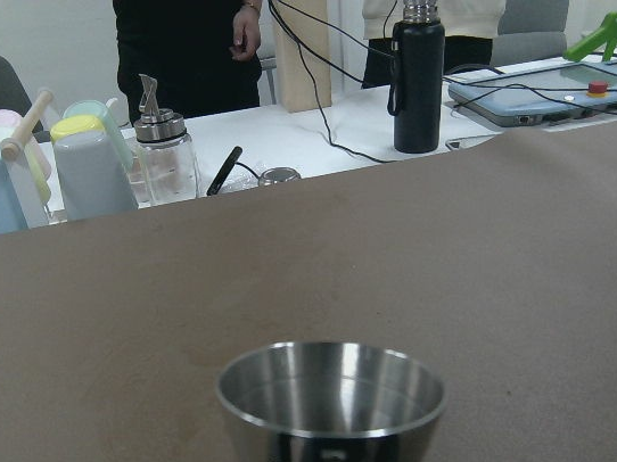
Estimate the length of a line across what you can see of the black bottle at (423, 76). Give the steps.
Real size ≈ 7.3 cm
Edges: (392, 75), (442, 77)
Apparent size = sqrt((442 - 392)^2 + (77 - 75)^2) = 50 px
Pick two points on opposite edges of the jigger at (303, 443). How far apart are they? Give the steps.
Real size ≈ 5.8 cm
Edges: (232, 443), (427, 443)
Apparent size = 427 - 232 = 195 px
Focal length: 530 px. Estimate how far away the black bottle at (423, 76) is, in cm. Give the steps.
Depth = focal length * real size / apparent size = 530 * 7.3 / 50 = 77.4 cm
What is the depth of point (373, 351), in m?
0.191
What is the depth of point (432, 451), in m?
0.243
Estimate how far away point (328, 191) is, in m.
0.497
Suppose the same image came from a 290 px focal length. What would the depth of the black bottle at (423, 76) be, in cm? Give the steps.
Depth = focal length * real size / apparent size = 290 * 7.3 / 50 = 42.3 cm
